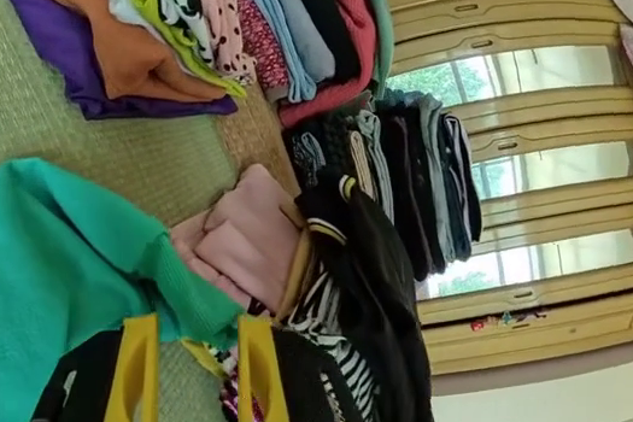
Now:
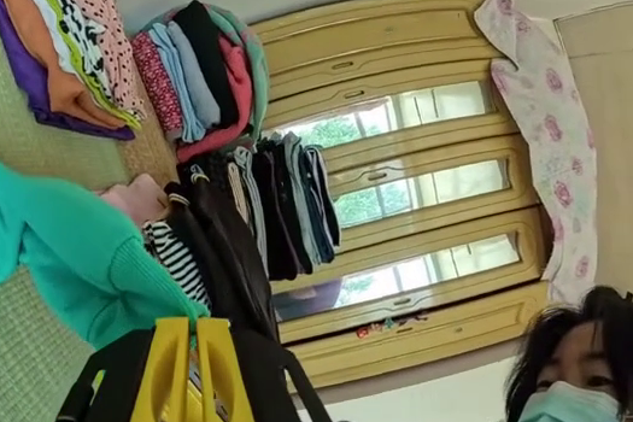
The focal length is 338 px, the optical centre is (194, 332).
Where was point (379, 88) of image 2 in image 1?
[506, 40]
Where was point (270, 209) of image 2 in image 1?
[401, 193]
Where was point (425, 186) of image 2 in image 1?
[555, 162]
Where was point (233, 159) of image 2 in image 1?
[356, 127]
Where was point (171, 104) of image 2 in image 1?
[271, 54]
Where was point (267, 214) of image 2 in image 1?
[397, 198]
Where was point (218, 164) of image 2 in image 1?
[337, 133]
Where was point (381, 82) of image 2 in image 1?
[508, 33]
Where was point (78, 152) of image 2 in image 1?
[163, 143]
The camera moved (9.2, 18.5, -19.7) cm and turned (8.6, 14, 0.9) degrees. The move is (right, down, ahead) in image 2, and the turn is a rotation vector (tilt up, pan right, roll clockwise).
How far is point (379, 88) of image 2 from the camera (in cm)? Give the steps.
In image 1: (506, 40)
Lens distortion: too large to triangulate
Estimated depth ≈ 134.2 cm
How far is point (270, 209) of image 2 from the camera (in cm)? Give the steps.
In image 1: (401, 193)
Lens distortion: too large to triangulate
Estimated depth ≈ 119.9 cm
